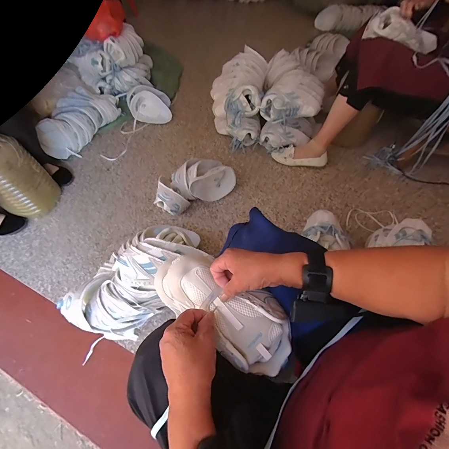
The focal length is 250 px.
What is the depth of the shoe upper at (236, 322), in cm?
39.9
